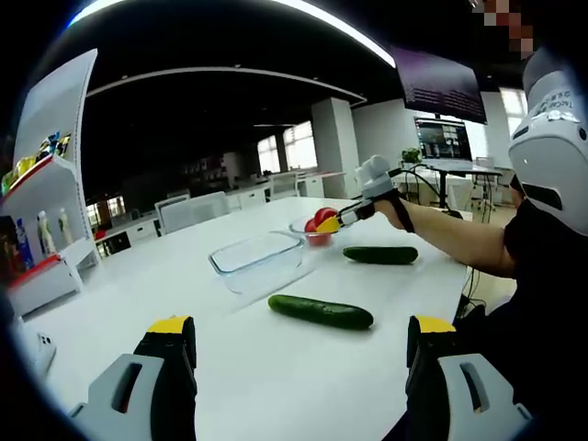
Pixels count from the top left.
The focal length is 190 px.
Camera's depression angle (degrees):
15°
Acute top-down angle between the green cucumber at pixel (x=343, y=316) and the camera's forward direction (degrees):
58°
